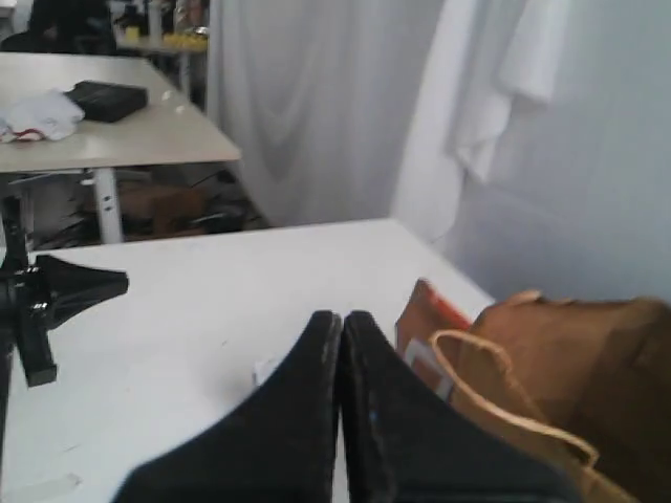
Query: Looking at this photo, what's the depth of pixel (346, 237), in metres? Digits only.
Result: 1.028
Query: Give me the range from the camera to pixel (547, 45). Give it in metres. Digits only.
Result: 0.981
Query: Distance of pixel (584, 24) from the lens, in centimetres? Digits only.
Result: 94.5
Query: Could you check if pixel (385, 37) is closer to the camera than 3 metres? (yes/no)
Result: yes
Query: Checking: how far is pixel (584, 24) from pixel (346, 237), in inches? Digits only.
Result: 23.0
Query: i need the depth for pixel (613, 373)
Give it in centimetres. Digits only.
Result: 46.2
